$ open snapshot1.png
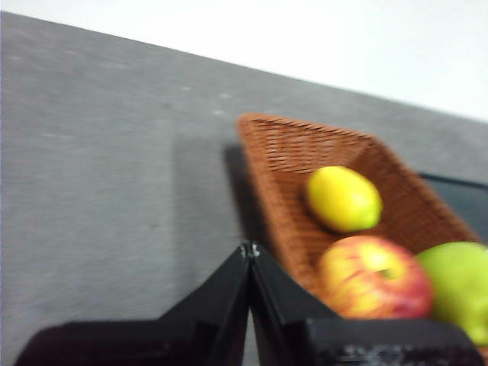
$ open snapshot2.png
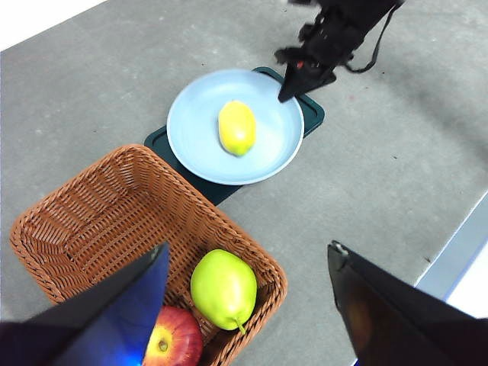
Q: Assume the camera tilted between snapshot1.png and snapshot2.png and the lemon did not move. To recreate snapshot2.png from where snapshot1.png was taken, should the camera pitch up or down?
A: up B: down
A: B
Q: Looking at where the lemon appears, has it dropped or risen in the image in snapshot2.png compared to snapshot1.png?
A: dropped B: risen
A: B
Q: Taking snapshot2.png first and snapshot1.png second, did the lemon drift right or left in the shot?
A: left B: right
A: B
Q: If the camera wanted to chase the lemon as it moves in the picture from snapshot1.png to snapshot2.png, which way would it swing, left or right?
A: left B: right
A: A
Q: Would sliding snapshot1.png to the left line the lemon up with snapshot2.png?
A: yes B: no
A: A
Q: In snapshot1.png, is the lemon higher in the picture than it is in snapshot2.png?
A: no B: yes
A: A
